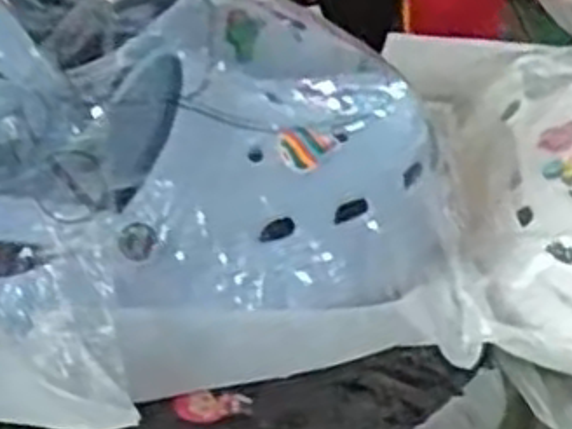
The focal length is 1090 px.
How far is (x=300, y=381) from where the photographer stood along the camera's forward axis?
0.499 metres

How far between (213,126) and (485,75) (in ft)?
0.992

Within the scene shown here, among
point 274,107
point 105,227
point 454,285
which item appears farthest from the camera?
point 454,285

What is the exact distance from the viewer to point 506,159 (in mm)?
633

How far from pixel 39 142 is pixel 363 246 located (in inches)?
5.92

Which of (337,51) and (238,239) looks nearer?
(238,239)

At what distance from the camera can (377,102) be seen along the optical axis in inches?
20.87

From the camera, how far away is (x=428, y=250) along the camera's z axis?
0.531m

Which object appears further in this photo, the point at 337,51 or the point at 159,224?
the point at 337,51

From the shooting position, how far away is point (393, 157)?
51.1cm

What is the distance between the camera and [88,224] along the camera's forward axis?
433 mm

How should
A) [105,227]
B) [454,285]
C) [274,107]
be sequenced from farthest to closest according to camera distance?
[454,285] → [274,107] → [105,227]

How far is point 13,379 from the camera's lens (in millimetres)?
432

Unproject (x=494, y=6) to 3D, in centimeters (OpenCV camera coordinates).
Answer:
(23.1, -23.0, 123.1)

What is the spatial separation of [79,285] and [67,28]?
112 mm

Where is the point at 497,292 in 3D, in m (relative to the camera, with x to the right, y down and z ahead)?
(0.107, 0.039, 0.554)

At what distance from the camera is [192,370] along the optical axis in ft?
1.545

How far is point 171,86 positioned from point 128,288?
0.303ft

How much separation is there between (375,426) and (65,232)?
0.179m

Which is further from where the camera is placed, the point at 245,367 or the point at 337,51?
the point at 337,51

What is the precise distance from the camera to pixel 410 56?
0.745 m

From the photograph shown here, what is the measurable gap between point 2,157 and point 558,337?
27.4cm

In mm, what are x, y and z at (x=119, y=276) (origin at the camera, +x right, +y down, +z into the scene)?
(-69, 26, 448)
